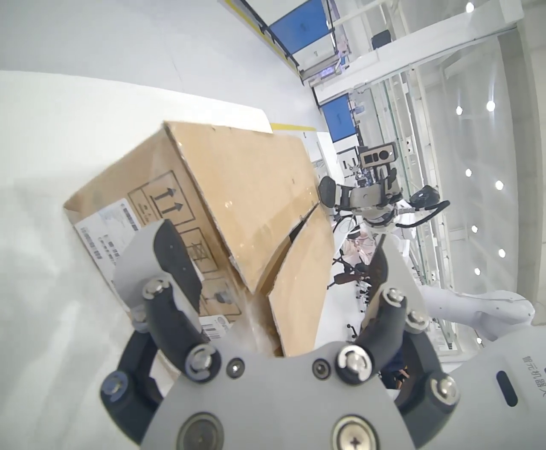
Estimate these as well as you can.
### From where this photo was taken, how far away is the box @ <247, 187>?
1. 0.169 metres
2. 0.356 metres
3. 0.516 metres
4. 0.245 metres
1

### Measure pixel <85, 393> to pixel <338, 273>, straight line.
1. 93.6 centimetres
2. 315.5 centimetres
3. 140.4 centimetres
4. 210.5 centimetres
2

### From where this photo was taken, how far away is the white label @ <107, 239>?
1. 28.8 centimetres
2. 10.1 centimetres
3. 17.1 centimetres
3

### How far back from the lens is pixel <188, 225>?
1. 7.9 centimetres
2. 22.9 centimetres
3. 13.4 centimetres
3

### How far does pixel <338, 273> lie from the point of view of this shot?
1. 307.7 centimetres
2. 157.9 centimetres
1

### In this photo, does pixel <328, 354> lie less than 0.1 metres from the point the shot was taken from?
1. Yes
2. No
1

